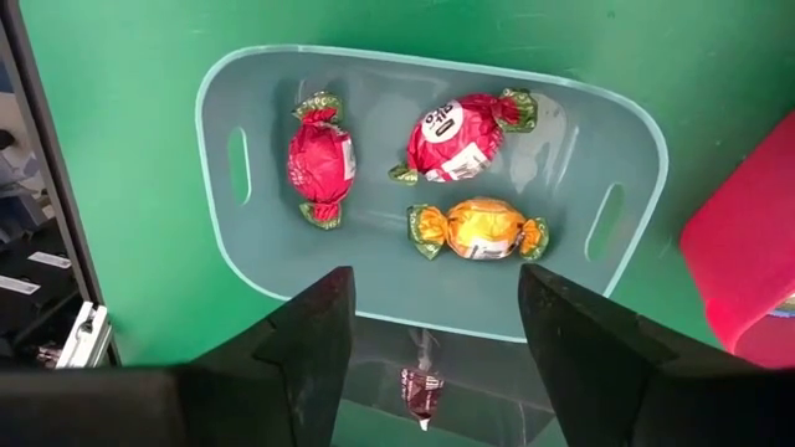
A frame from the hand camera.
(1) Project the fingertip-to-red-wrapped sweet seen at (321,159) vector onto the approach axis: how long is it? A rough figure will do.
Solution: 81 mm
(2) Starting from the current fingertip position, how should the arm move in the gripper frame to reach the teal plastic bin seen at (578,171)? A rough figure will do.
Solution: right: 69 mm; up: 14 mm; forward: 77 mm
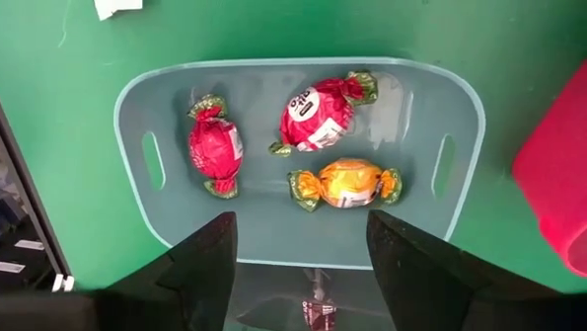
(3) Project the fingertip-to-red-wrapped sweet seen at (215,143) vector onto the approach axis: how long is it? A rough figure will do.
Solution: 82 mm
